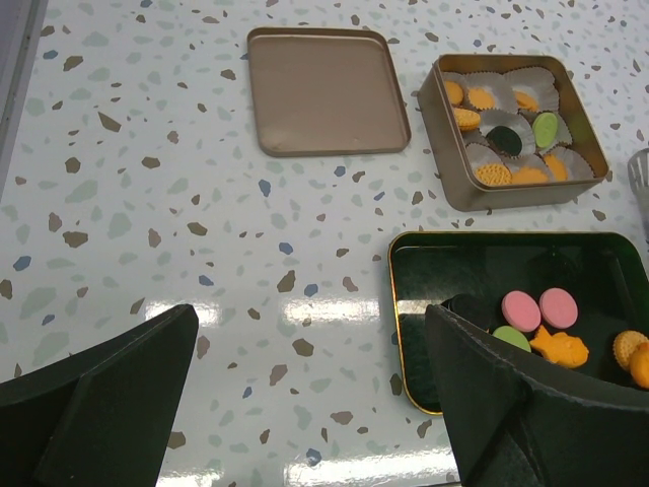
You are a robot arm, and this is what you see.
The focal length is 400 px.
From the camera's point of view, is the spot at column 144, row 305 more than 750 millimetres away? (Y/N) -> N
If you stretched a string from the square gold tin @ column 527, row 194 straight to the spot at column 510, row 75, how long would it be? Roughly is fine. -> I'd say 184 millimetres.
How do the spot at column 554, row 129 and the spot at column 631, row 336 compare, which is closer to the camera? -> The spot at column 631, row 336, by the look of it.
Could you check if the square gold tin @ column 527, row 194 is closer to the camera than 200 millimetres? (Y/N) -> N
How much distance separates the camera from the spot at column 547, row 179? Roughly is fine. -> Looks like 473 millimetres.
